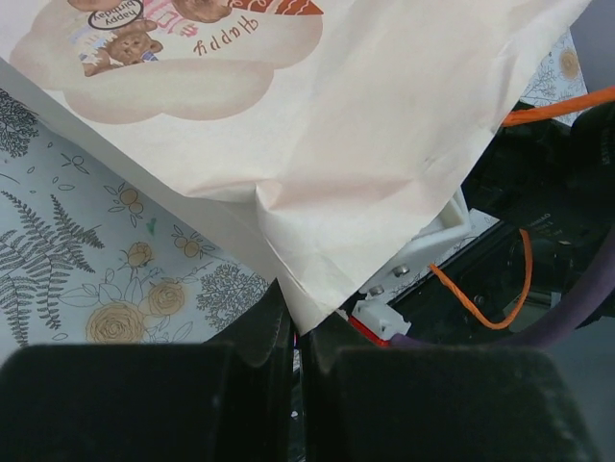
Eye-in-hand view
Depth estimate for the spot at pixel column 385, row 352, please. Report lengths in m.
0.034
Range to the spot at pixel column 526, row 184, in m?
0.175
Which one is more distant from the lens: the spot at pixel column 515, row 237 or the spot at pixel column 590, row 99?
spot at pixel column 515, row 237
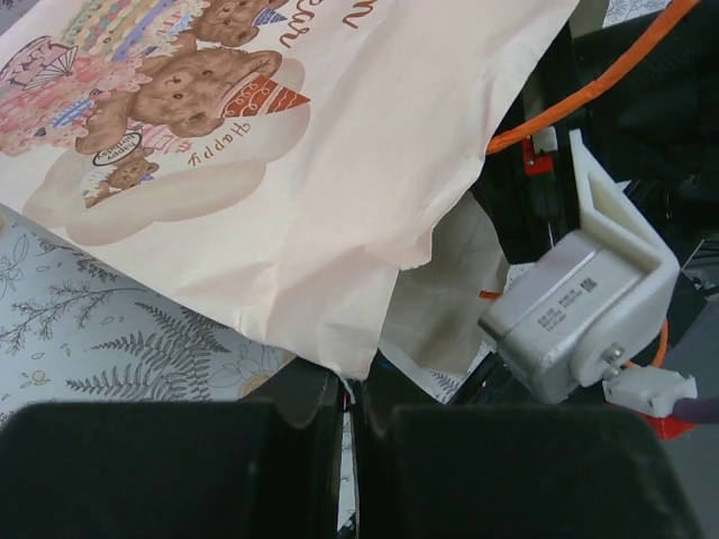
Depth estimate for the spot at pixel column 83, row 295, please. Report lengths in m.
0.319
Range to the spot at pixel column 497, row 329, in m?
0.124
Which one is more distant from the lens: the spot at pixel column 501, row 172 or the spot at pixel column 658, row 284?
spot at pixel column 501, row 172
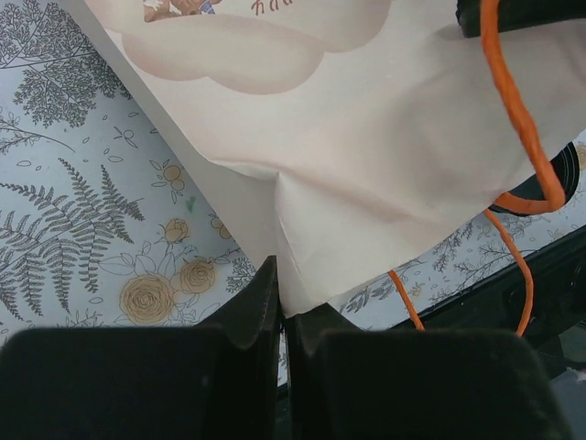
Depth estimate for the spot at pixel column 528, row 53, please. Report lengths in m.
0.115
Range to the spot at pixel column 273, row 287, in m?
0.107
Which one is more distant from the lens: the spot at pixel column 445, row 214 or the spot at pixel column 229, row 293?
spot at pixel column 229, row 293
